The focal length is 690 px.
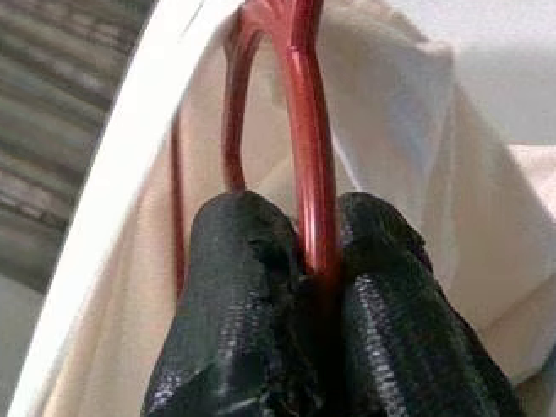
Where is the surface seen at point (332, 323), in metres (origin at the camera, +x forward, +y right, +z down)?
(0.073, 0.006, 0.012)

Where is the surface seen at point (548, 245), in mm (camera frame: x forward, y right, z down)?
(219, 84, 11)

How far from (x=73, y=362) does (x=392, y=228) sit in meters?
0.091

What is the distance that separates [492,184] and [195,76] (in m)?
0.111

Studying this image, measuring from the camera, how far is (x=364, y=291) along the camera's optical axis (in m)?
0.072

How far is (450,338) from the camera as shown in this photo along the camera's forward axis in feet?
0.222

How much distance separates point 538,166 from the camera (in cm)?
24.8

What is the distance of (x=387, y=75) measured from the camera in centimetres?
13.8

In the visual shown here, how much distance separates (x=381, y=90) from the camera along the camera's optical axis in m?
0.138

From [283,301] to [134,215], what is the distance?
85mm

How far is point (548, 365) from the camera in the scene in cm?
21.5

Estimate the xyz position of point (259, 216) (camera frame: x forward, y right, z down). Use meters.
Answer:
(0.080, -0.002, 0.001)

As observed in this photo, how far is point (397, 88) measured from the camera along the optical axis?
13.9 centimetres

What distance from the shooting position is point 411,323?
0.068 metres

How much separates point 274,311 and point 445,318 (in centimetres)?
1.7

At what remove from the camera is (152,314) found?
0.149 m
